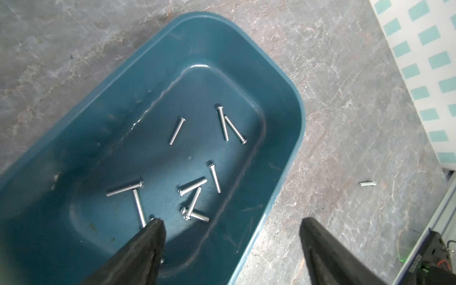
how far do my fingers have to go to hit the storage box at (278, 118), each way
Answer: 6.3 cm right / 1.7 cm up / 13.1 cm forward
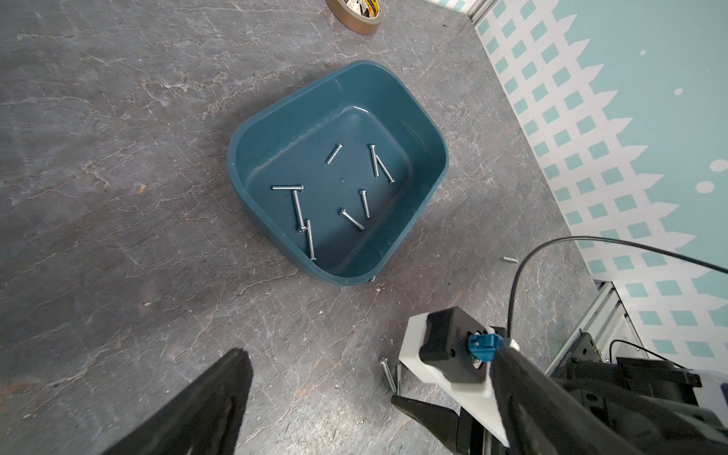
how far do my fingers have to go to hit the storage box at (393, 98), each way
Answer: 3.6 cm right / 7.1 cm up / 30.6 cm forward
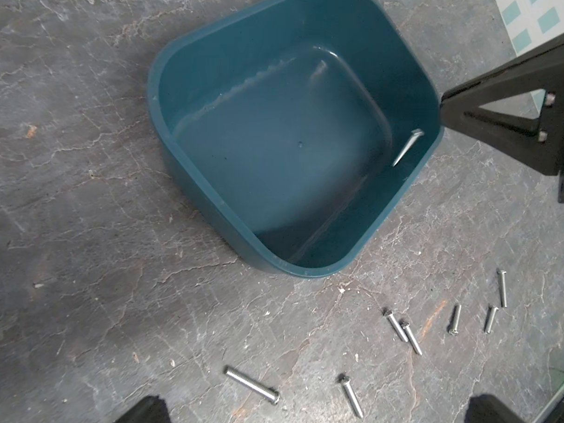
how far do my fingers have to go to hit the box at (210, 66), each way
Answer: 7.1 cm left / 9.1 cm up / 18.3 cm forward
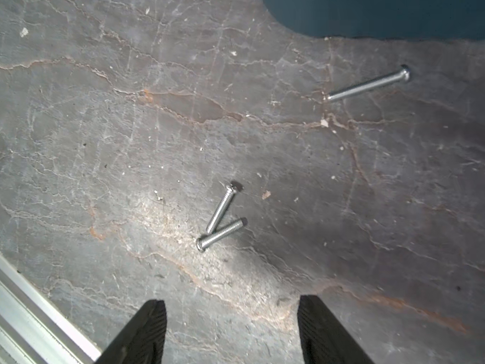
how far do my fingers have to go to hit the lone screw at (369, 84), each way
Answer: 7.8 cm right / 7.3 cm up / 8.5 cm forward
